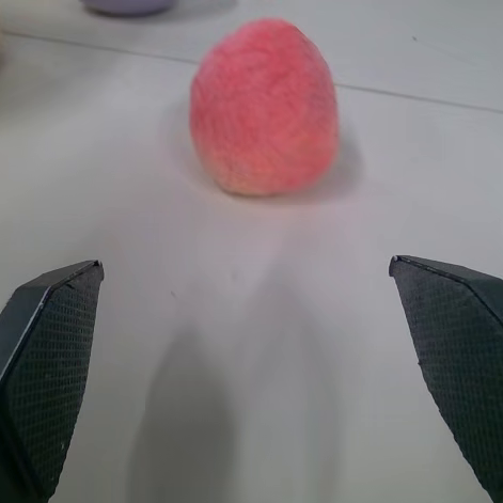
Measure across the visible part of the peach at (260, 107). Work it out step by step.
Actual size ≈ 6.1 cm
Opposite edges: (189, 107), (336, 107)
Size in pixels = 336 - 189 = 147 px
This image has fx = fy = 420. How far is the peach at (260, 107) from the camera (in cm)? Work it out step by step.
Depth = focal length · actual size / size in pixels = 420 · 6.1 / 147 = 17.4 cm
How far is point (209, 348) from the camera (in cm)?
13.4
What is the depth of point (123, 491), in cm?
10.1
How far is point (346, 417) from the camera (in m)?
0.121
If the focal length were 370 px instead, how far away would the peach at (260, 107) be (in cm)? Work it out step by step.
Depth = focal length · actual size / size in pixels = 370 · 6.1 / 147 = 15.4 cm
